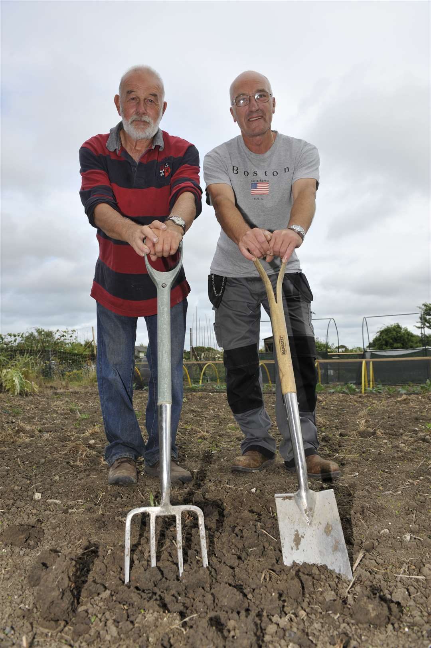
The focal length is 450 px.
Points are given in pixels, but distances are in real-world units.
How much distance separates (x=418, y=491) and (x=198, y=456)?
4.37ft

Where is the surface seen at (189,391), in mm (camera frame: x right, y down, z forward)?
(-447, 1154, 7684)

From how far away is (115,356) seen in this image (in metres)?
2.44

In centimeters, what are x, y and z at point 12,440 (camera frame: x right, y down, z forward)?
(-158, 90, 350)

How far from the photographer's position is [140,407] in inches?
224

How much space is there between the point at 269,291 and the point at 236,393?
832mm

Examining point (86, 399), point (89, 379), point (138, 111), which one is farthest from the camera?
point (89, 379)

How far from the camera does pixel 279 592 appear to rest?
54.7 inches

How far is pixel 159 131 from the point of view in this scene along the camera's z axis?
252cm

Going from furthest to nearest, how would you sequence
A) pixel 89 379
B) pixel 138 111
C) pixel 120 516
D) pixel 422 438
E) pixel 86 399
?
pixel 89 379
pixel 86 399
pixel 422 438
pixel 138 111
pixel 120 516

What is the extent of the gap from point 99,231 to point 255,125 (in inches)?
42.3

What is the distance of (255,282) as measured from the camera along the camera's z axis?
260 centimetres

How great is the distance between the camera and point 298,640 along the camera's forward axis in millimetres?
1223

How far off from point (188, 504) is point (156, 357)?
85 cm

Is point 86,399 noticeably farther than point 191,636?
Yes

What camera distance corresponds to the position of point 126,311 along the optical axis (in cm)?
243

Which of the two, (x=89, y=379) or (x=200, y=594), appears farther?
(x=89, y=379)

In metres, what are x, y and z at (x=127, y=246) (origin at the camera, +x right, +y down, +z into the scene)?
(-0.47, -0.41, 2.39)

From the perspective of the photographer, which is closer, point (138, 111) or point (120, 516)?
point (120, 516)

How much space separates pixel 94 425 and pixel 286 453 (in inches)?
86.3

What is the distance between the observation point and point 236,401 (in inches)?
103

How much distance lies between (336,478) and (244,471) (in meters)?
0.49

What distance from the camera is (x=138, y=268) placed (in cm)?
243
